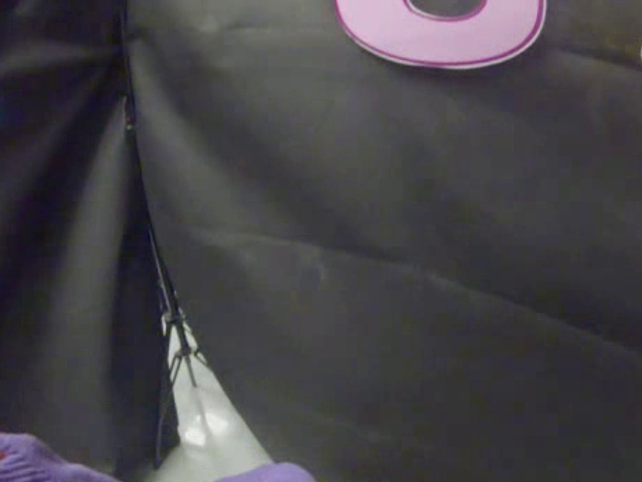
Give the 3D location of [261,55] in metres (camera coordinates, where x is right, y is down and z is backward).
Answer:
(-0.080, -0.298, -0.572)

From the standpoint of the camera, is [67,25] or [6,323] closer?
[67,25]

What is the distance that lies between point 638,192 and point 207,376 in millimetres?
962

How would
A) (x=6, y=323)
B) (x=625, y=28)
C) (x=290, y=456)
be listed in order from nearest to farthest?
1. (x=625, y=28)
2. (x=6, y=323)
3. (x=290, y=456)

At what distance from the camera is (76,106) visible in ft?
2.066

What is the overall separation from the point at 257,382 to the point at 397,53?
69.1 centimetres

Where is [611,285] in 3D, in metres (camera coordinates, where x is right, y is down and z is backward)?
(0.356, 0.046, -0.461)

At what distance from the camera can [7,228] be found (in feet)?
1.914

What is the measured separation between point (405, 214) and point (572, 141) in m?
0.235

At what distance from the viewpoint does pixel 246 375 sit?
82.7 cm

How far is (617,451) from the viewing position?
0.505m

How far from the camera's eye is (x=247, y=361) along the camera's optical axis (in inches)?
31.81

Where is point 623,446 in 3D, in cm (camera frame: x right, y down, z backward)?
(47.2, 33.1, -49.8)

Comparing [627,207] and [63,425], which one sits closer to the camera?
[627,207]

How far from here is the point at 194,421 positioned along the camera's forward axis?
97.5cm

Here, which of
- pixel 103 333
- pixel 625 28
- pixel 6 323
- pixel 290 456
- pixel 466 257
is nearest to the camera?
pixel 625 28

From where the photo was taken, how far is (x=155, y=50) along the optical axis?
647 millimetres

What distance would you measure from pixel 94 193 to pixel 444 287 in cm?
59.1

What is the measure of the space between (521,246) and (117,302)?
698 mm

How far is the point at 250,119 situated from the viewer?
61.6 centimetres

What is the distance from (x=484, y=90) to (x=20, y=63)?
2.103 feet

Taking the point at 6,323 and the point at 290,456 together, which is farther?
the point at 290,456

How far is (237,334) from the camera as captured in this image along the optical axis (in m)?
0.791
